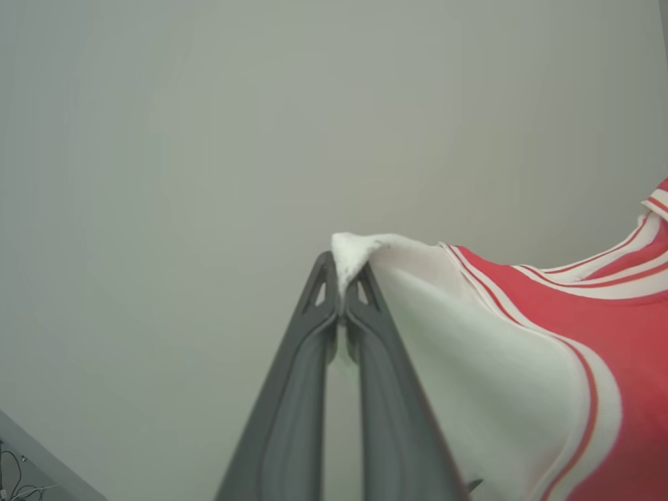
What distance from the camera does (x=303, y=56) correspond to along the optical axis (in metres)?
0.40

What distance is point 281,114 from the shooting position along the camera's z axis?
40.9 centimetres

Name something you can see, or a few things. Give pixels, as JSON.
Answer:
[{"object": "pale wall", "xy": [161, 140]}]

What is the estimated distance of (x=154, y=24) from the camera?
355mm

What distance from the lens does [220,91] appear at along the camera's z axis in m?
0.39

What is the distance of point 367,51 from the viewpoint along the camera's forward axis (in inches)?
16.48

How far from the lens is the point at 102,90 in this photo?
0.36 meters

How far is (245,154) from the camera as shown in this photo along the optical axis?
1.355 feet

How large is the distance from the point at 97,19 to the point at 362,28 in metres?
0.30

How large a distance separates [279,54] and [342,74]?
81mm

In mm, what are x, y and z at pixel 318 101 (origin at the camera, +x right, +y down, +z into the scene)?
(-20, -186, 417)

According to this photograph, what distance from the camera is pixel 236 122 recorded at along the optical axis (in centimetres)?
39.9

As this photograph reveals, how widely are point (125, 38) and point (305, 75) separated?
20.2 cm

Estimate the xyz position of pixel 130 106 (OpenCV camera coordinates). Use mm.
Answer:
(-230, -163, 367)

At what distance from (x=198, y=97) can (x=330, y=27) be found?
181 millimetres
